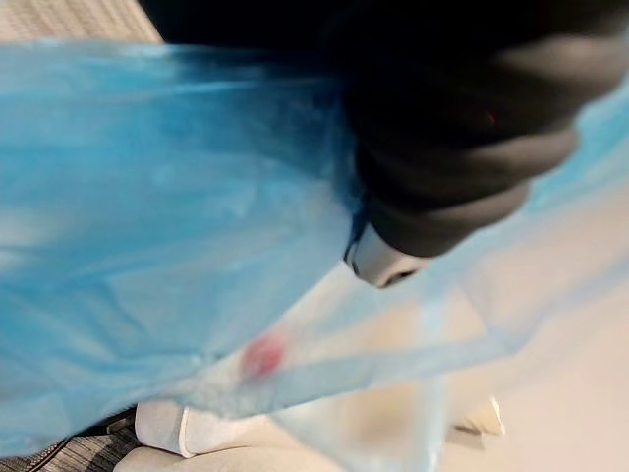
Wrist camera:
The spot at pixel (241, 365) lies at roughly 6.6 inches from the camera.
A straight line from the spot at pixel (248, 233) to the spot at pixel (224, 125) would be 1.0 inches long.
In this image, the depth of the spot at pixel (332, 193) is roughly 3.0 inches.
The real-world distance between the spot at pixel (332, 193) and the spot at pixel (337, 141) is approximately 0.5 inches.
